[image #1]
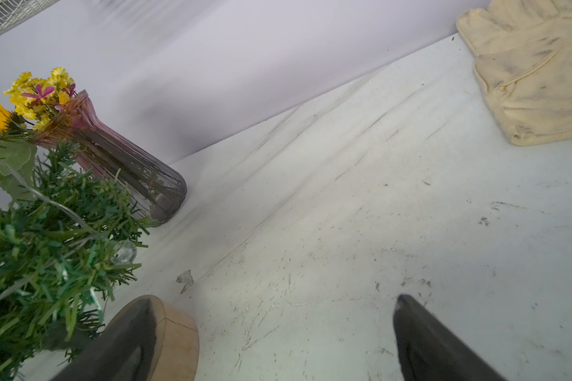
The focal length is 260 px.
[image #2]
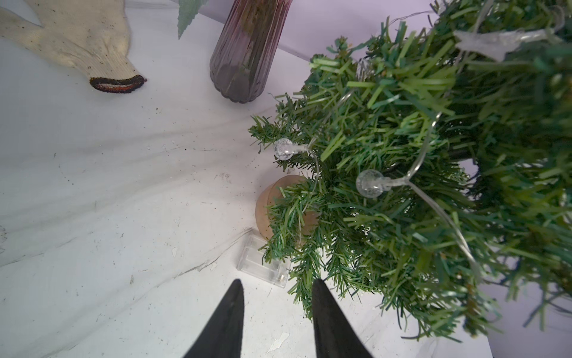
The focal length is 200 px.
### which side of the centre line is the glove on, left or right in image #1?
Right

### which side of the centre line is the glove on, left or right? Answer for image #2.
Left

